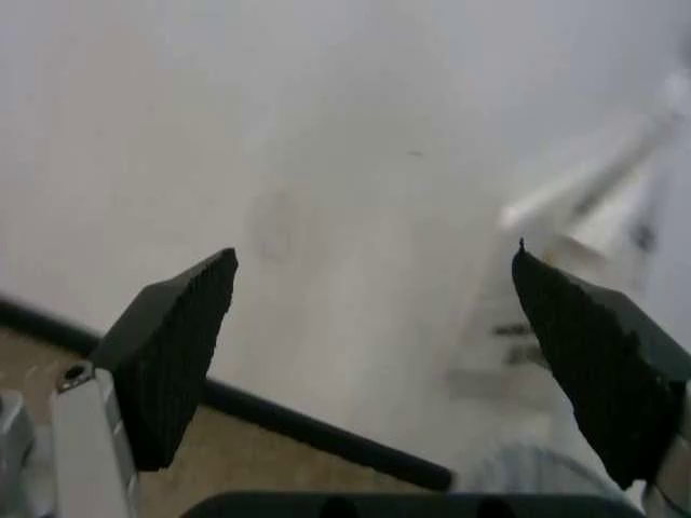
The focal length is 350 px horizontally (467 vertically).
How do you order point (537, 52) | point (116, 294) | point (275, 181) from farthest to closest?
point (116, 294)
point (275, 181)
point (537, 52)

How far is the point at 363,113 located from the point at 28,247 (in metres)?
0.520

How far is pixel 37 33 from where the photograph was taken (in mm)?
395

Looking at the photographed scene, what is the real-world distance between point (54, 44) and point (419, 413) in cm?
64.1

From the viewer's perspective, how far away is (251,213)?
1.545 feet

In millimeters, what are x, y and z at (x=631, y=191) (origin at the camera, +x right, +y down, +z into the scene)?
(326, -57, 395)

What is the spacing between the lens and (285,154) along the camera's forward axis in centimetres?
43.4

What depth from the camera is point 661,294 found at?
19.00 inches

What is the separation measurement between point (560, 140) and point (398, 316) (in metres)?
0.268

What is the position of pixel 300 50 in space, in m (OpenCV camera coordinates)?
(-0.047, -0.172, 0.384)

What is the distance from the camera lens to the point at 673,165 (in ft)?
1.288

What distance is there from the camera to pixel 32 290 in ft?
1.824

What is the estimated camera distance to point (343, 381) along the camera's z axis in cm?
59.3

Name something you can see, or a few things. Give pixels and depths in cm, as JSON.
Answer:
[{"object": "bag", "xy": [583, 227], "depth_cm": 41.5}]

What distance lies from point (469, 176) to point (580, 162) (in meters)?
0.127

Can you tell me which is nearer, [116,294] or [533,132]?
[533,132]

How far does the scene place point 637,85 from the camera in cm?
37.8
